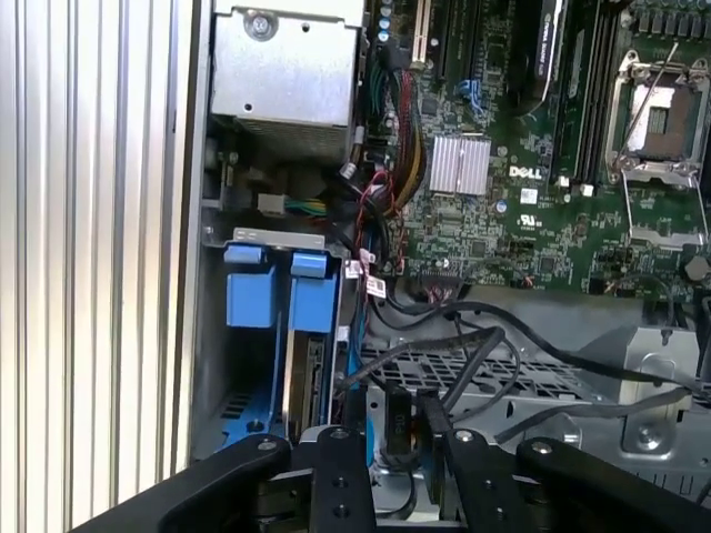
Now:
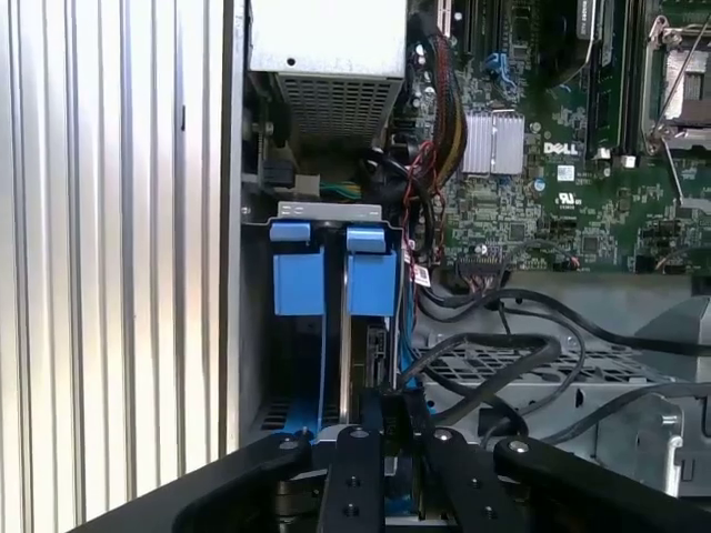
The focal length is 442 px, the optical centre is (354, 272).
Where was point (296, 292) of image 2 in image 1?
[246, 307]
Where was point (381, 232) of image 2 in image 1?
[324, 259]
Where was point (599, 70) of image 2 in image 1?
[566, 101]
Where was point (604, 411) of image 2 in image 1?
[527, 423]
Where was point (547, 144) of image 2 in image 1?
[512, 168]
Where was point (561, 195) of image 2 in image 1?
[523, 217]
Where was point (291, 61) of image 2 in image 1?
[248, 107]
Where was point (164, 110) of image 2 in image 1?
[156, 115]
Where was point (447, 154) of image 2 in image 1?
[405, 180]
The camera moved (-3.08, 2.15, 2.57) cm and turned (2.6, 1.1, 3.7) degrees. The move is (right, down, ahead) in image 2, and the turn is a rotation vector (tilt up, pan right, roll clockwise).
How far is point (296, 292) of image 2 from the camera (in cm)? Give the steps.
Same point in image 1: (246, 307)
Lens distortion: small
Corrected for the turn = (246, 307) rotated by (-2.6, -1.1, -3.7) degrees = (240, 335)
Shift in x = 240 - 296 = -56 px
Pixels from centre = 240 - 354 = -114 px
Depth = (focal length * move right - pixels from centre * move ahead) / shift = (442 * (-3.08) - (-114) * 2.57) / (-56) = (-1361.36 - (-292.98)) / (-56) = -1068.38 / (-56) = 19.1 cm
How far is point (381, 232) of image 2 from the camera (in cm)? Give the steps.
Same point in image 1: (324, 259)
Lens distortion: small
Corrected for the turn = (324, 259) rotated by (-2.6, -1.1, -3.7) degrees = (315, 281)
Shift in x = 315 - 381 = -66 px
Pixels from centre = 315 - 354 = -39 px
Depth = (focal length * move right - pixels from centre * move ahead) / shift = (442 * (-3.08) - (-39) * 2.57) / (-66) = (-1361.36 - (-100.23)) / (-66) = -1261.13 / (-66) = 19.1 cm
